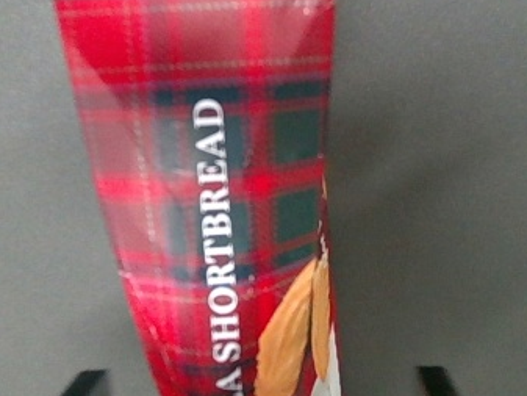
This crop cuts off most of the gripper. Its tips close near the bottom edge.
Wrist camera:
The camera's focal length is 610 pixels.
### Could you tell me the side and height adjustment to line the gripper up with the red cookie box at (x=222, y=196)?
left 0mm, up 62mm

